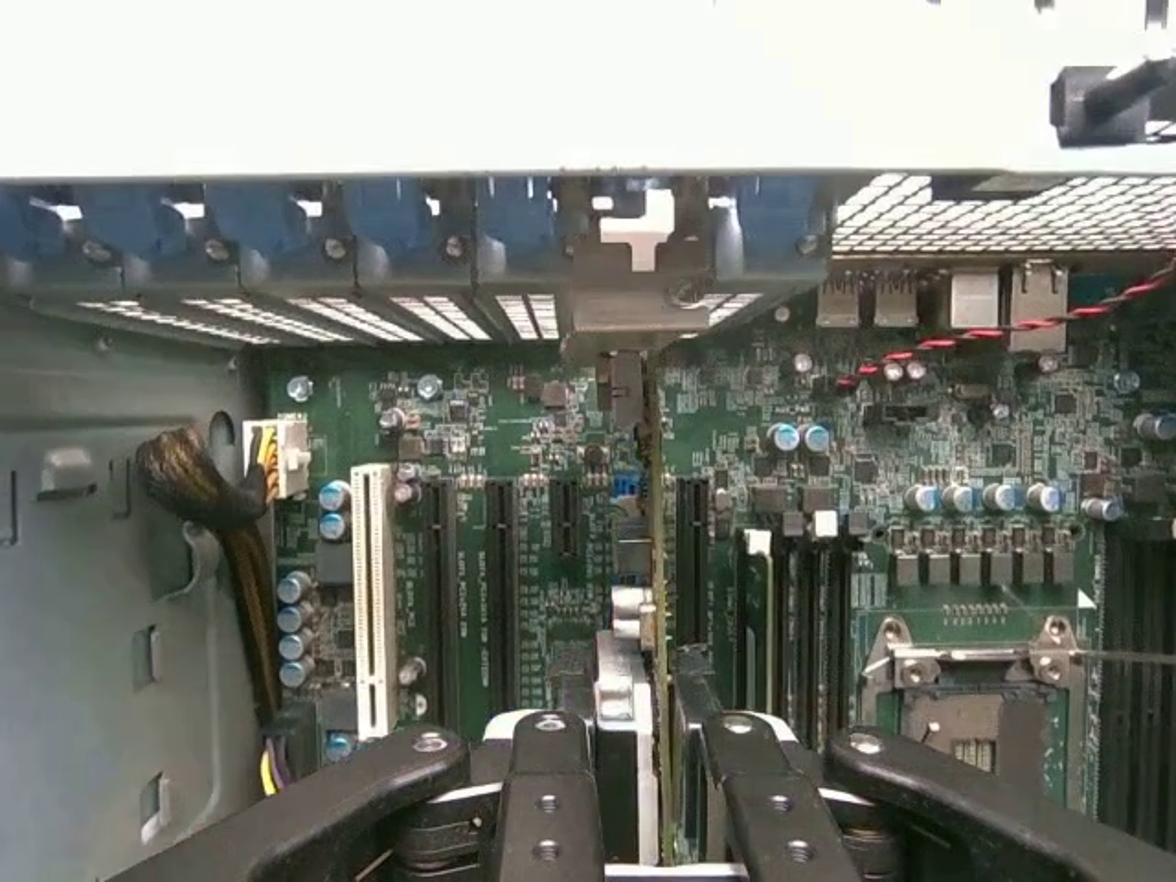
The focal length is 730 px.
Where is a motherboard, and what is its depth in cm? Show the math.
Position in the image: (892, 537)
Edges: (276, 545), (1130, 545)
Span in the image = 1130 − 276 = 854 px
True span ≈ 28.0 cm
Distance = focal length × true span / span in the image = 730 × 28.0 / 854 = 23.9 cm
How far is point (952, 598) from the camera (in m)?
0.240
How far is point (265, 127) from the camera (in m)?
0.083
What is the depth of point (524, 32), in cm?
8.2
